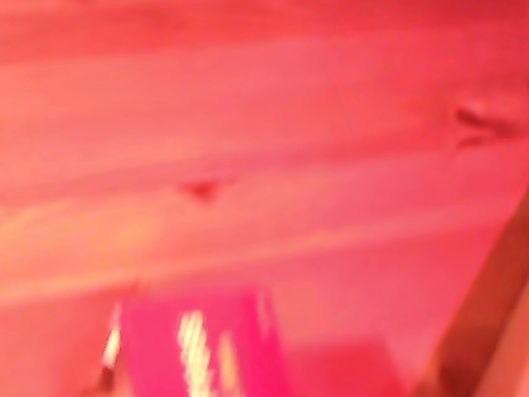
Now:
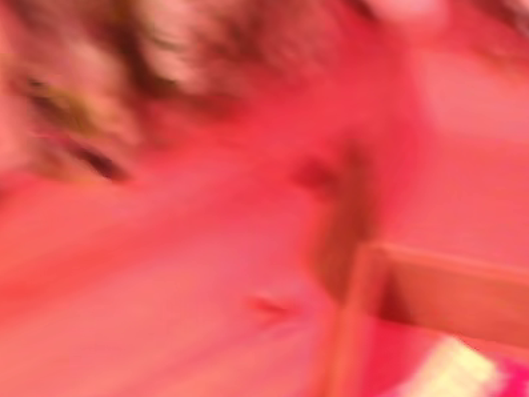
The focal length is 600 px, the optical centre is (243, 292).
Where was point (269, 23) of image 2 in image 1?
out of view
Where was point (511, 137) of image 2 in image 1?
out of view
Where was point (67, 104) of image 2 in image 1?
out of view
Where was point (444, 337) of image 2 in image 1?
out of view
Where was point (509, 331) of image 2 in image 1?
out of view
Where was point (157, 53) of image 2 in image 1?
out of view
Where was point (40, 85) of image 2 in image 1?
out of view
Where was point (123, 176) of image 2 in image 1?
out of view
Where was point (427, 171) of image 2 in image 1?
out of view
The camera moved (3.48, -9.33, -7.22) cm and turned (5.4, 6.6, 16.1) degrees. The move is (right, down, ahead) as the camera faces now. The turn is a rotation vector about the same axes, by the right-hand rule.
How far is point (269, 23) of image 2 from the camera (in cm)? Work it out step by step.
In image 1: out of view, so can't triangulate
Depth by eye: about 53.1 cm
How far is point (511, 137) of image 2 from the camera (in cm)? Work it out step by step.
In image 1: out of view, so can't triangulate
Depth by eye: about 50.9 cm
